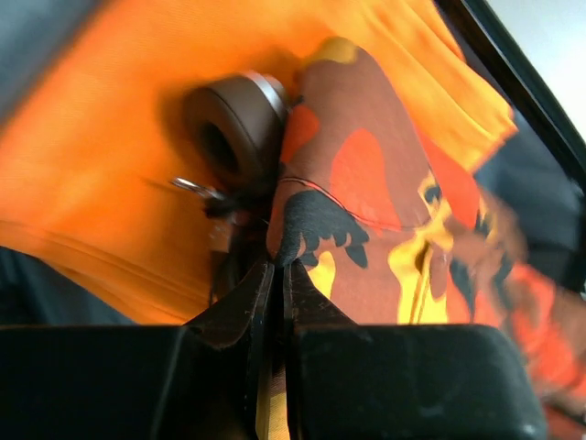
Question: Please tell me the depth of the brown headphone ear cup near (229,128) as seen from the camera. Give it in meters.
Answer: Its depth is about 0.192 m.

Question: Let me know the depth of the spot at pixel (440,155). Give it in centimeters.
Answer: 26.8 cm.

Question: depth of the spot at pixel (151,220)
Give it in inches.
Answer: Close to 8.7 in.

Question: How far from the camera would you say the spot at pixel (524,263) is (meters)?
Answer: I'd estimate 0.317 m.

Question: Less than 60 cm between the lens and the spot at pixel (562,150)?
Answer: yes

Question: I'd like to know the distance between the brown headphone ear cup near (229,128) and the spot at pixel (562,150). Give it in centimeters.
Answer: About 28.1 cm apart.

